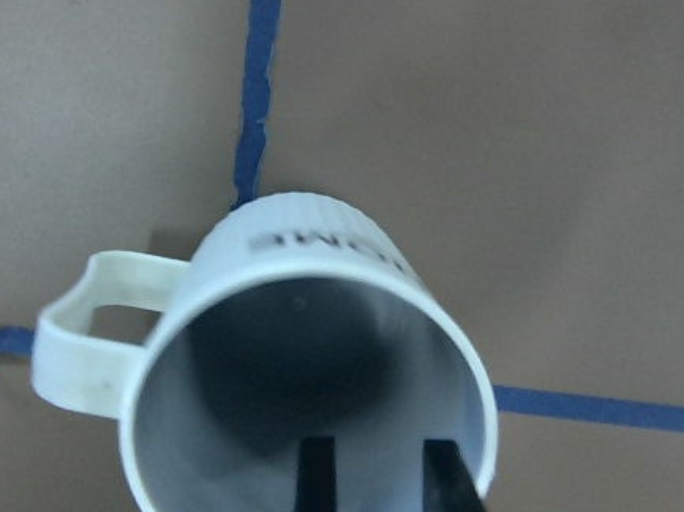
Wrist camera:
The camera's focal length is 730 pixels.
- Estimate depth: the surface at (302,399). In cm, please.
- 25.1 cm
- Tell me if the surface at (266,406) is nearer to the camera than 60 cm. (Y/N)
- Y
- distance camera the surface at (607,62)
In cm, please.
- 22.8 cm
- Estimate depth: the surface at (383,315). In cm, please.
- 24.4 cm
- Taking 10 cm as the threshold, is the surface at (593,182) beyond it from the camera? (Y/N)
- Y
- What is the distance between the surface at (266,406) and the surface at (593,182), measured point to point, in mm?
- 130 mm
